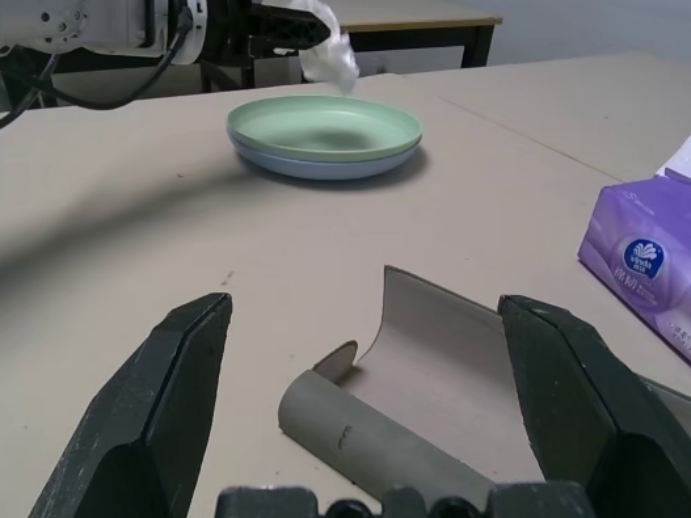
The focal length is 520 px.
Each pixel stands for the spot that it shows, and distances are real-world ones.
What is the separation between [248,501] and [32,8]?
1.033ft

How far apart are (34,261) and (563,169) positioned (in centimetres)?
47.5

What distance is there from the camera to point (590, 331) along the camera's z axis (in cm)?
10.4

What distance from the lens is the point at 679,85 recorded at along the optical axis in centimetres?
87.1

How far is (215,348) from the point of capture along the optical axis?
0.365ft

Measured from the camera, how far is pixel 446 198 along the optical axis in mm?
456

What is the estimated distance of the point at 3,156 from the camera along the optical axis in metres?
0.455

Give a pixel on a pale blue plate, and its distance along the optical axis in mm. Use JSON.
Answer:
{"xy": [325, 165], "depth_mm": 436}

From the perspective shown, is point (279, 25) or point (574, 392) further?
point (279, 25)

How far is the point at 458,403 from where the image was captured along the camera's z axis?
257 millimetres

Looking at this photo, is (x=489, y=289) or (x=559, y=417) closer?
(x=559, y=417)

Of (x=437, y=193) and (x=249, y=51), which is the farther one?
(x=437, y=193)

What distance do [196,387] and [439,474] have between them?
128 millimetres

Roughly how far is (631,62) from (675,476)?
114.3cm

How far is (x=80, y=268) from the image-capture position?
324 mm

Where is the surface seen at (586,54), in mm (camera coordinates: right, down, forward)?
(743, -632, 1655)

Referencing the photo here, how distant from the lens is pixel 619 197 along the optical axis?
0.342m

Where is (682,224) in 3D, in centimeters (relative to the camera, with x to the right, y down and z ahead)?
(19.6, -2.0, 31.4)
